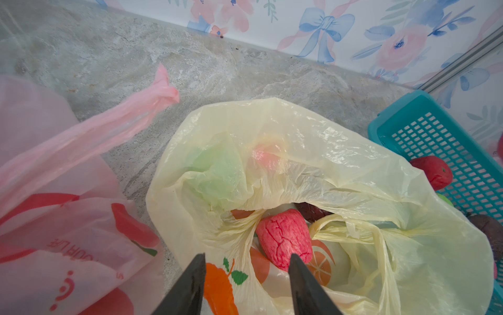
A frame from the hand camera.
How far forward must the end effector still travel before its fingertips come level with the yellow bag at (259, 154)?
~0.14 m
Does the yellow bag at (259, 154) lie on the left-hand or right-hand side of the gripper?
Right
